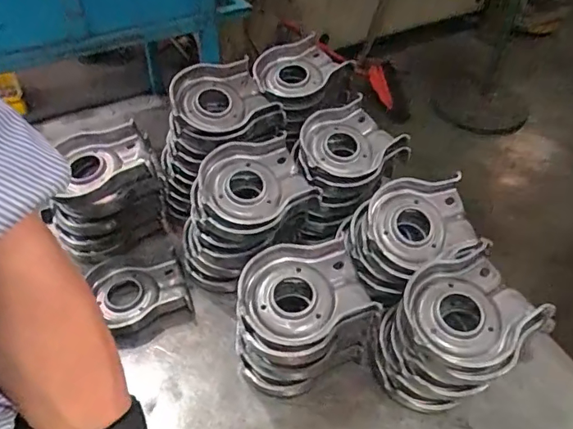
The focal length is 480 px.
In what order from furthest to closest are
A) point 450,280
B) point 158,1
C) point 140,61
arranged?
point 140,61
point 158,1
point 450,280

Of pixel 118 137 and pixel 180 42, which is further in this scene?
pixel 180 42

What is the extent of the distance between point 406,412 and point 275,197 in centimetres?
26.5

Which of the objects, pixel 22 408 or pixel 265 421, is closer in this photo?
pixel 22 408

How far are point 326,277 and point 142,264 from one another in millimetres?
258

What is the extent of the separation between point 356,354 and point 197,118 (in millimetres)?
328

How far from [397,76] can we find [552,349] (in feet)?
6.509

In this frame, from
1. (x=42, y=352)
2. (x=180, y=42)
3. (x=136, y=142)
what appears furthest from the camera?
(x=180, y=42)

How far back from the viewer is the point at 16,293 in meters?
0.271

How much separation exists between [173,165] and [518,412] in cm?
48.5

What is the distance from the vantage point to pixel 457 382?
1.476 ft

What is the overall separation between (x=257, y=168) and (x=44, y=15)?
776mm

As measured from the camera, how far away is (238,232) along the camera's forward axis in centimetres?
50.9

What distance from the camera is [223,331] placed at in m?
0.558

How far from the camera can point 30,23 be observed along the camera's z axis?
103.5 cm

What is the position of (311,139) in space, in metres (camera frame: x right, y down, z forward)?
(0.031, -0.095, 0.610)

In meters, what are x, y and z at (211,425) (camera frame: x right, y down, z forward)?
(-0.075, 0.211, 0.476)

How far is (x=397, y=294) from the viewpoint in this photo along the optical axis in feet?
1.701

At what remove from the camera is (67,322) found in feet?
0.919

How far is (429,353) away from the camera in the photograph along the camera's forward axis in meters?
0.438

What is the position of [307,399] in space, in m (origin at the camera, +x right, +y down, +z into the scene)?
(0.022, 0.192, 0.495)

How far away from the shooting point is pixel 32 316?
271 mm
